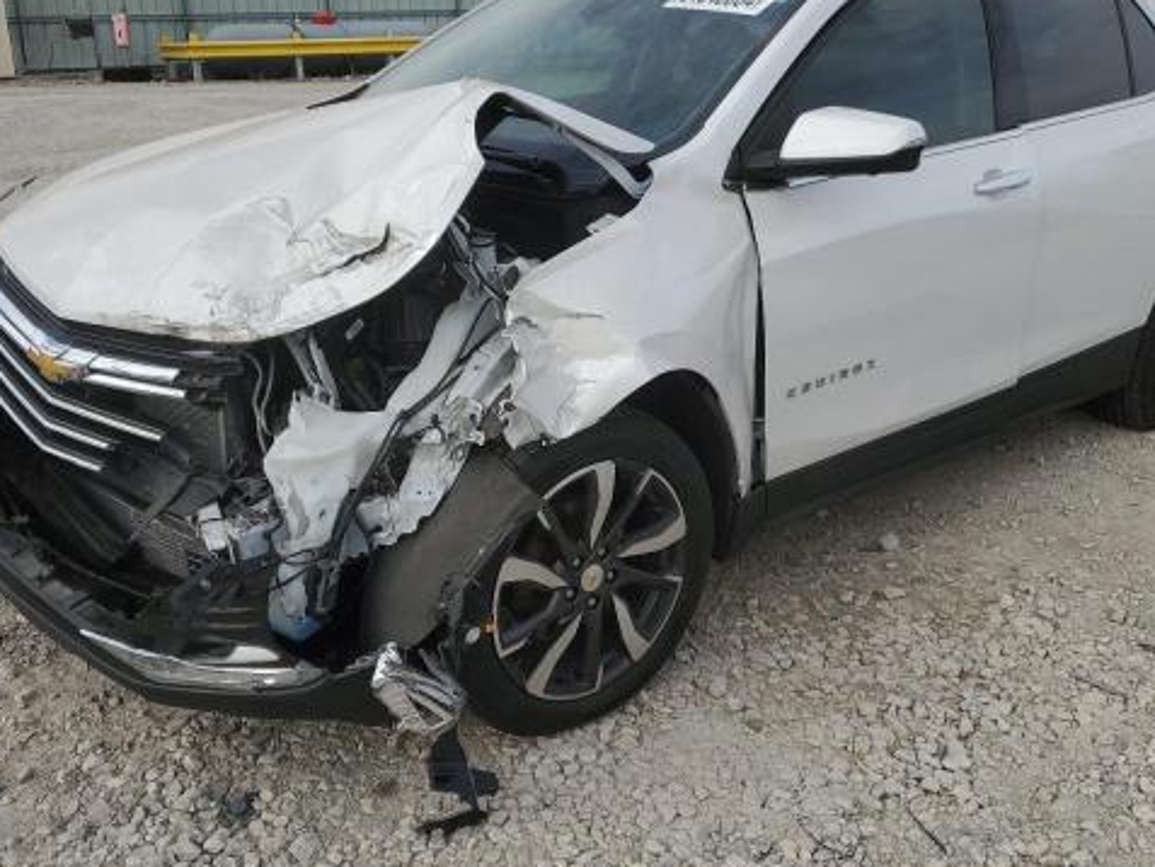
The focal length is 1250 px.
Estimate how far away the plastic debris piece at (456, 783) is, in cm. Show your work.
Edges: (451, 727), (451, 834)
Physical span ≈ 23.1 cm
Apparent span = 834 − 727 = 107 px
Depth = focal length × physical span / apparent span = 1250 × 23.1 / 107 = 269.9 cm
